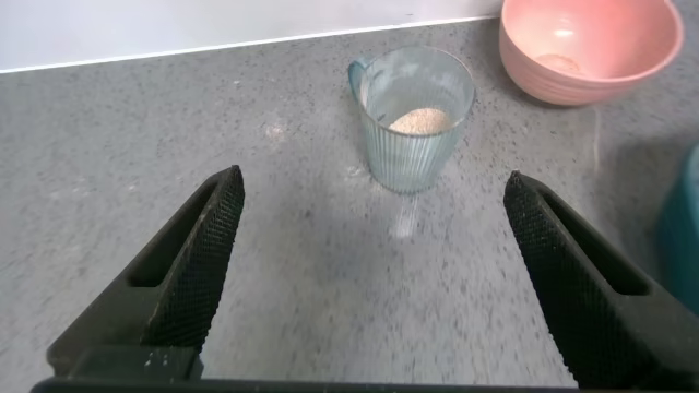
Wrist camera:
How far would I have to move to get from the spot at 131,229 to the spot at 96,247 in a straight line in centimeters? Return JSON. Answer: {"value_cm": 3.6}
Work out how far the spot at 96,247 is from the camera's viewpoint. Report lengths in centimeters. Return JSON. Answer: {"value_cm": 34.1}
Out of the spot at 347,229 and the spot at 216,20, which one is the farther away? Return JSON. Answer: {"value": "spot at 216,20"}
Would you say the spot at 346,159 sits under 21 cm away from the camera? Return JSON. Answer: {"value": false}
Report the depth value at the spot at 382,342. Report lengths in centimeters. Return JSON. Answer: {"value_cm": 28.3}
